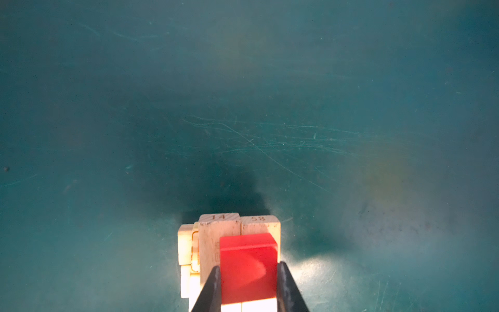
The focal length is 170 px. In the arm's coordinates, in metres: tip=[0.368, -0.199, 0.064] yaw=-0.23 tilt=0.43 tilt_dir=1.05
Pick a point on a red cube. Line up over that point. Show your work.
Red cube: pixel (248, 252)
Where the gripper would land: (244, 272)
Gap right in the picture ≈ 0.002 m
Gap up in the picture ≈ 0.011 m
Picture right, in the arm's axes = (cos(yaw), sin(yaw)) = (cos(-0.23), sin(-0.23)) = (0.974, -0.228)
Picture up, in the arm's axes = (-sin(yaw), cos(yaw)) = (0.228, 0.974)
Move = gap right × picture right + gap up × picture up = 0.002 × (0.974, -0.228) + 0.011 × (0.228, 0.974) = (0.004, 0.010) m
New position = tip + move = (0.368, -0.199) + (0.004, 0.010) = (0.372, -0.189) m
Length of the move = √(0.004² + 0.010²) = 0.011 m
Lined up to begin with (within 0.02 m)? 0.011 < 0.02, so yes
